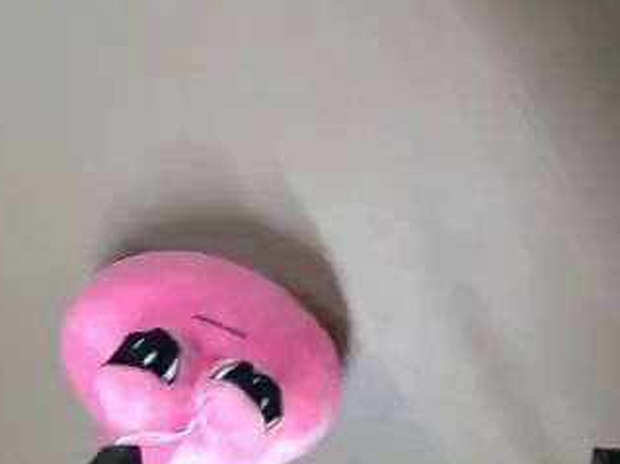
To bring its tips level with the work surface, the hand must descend 42 centimeters.
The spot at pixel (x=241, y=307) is 10 centimeters above the work surface.
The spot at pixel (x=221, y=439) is 16 centimeters above the work surface.
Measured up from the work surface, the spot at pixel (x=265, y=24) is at 0 centimeters.
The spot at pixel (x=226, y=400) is 16 centimeters above the work surface.
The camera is 56 centimeters above the work surface.
